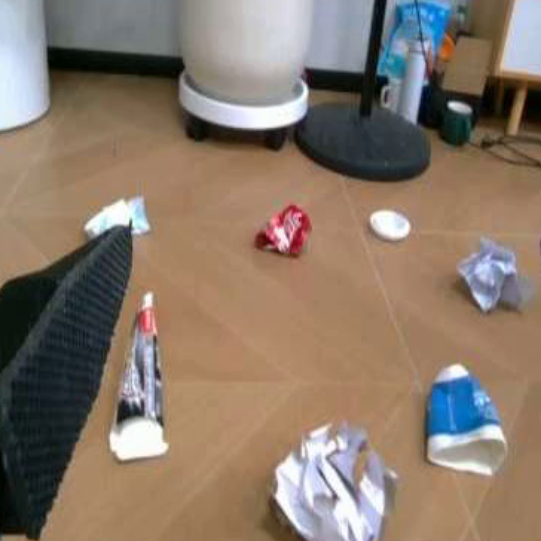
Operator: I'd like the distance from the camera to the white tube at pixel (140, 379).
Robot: 68.2 cm, roughly.
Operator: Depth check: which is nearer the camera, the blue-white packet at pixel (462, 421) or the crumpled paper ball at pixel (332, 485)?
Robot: The crumpled paper ball sits closer.
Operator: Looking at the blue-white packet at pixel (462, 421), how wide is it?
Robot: It measures about 10.4 cm.
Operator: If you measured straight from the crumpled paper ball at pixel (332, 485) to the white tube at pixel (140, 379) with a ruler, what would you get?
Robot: roughly 29.9 cm
